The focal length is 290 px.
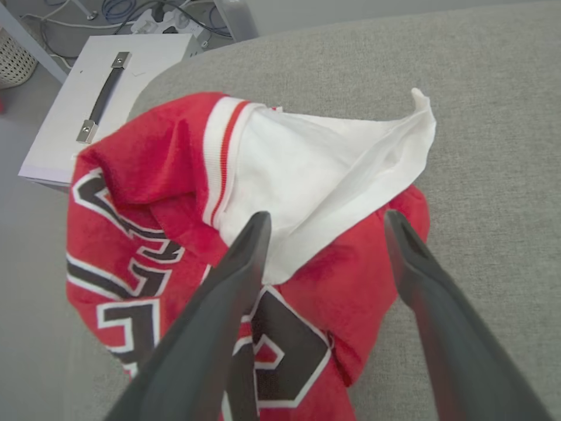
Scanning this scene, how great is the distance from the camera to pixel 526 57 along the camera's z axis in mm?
172

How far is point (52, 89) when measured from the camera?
89.8cm

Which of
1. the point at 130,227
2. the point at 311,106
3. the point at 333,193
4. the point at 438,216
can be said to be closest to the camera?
the point at 333,193

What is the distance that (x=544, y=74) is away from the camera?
16.4cm

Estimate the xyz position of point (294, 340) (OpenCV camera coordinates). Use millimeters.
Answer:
(6, 57, 127)

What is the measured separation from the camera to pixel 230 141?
130 mm

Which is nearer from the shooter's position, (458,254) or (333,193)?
(333,193)

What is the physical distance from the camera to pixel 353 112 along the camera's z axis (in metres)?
0.20

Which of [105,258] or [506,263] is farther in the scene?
[506,263]

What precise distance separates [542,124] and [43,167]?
70.7 centimetres

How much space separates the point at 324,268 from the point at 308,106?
0.446 feet

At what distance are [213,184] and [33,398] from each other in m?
0.80

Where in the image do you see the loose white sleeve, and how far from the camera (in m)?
(317, 158), 0.118 m

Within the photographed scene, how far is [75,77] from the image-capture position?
0.60 meters

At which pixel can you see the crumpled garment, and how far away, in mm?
[135, 152], 131 mm

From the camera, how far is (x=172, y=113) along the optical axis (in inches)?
5.38

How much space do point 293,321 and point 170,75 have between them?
266 millimetres

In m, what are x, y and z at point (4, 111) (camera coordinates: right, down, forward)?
(-0.851, -0.307, 0.929)

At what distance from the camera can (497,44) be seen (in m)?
0.18
